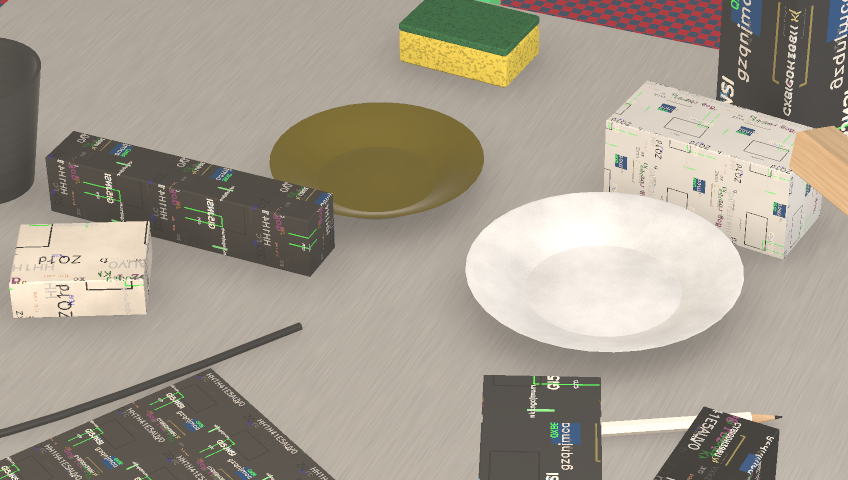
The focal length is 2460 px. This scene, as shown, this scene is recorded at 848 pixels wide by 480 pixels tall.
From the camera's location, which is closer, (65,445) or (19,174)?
(65,445)

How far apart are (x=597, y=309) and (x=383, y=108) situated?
267mm

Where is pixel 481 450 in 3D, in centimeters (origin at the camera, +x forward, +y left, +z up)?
(133.8, -3.1, -11.4)

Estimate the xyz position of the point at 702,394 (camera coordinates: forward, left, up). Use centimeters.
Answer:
(152.6, -17.3, -9.6)

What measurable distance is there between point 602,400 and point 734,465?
7.41 inches

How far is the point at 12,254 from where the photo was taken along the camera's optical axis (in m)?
1.661

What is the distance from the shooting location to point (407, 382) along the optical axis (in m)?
1.540

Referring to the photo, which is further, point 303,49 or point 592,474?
point 303,49

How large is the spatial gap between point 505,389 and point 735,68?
1.399 feet

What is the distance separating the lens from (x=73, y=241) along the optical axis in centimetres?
162.2

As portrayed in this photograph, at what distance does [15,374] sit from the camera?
5.092 feet

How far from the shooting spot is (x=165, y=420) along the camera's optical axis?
1437 mm

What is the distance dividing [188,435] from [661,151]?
410 millimetres

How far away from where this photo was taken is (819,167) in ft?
4.271

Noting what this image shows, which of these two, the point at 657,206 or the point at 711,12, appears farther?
the point at 711,12

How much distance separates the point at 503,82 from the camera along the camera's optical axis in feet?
5.996

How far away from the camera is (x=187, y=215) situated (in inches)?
65.01
